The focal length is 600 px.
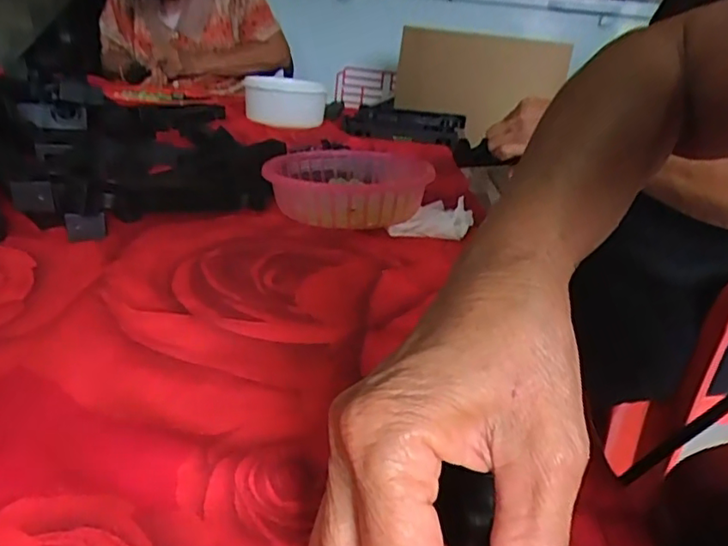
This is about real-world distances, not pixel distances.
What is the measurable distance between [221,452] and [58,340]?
129 mm

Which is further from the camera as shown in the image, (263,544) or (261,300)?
(261,300)

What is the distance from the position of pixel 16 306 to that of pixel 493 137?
1.783ft

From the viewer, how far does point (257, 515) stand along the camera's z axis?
23.5 centimetres

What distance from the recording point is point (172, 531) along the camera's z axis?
0.223 meters

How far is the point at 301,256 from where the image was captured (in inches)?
19.57

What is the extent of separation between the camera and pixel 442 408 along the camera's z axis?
176 mm

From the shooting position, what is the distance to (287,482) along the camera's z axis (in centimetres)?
24.8

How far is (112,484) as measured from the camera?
23.9 centimetres

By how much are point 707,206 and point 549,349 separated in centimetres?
47.4

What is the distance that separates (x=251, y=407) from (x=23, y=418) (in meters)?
0.101

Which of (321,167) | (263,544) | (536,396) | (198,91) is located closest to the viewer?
(536,396)

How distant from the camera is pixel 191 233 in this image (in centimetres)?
51.3

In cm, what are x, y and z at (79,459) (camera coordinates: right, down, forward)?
(-11.9, 7.8, 24.8)

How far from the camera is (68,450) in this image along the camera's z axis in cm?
25.2

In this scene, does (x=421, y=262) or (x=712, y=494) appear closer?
(x=712, y=494)

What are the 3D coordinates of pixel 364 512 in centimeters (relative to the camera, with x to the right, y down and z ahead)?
(0.0, 6.9, 17.1)

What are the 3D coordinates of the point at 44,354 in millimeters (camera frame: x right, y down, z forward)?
(-167, 43, 311)

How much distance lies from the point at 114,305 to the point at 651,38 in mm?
346

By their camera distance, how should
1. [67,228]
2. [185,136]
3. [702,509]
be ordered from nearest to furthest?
[702,509] → [67,228] → [185,136]

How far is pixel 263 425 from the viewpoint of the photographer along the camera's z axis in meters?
0.288

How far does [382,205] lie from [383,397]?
1.284 feet

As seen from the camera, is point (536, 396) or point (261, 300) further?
point (261, 300)
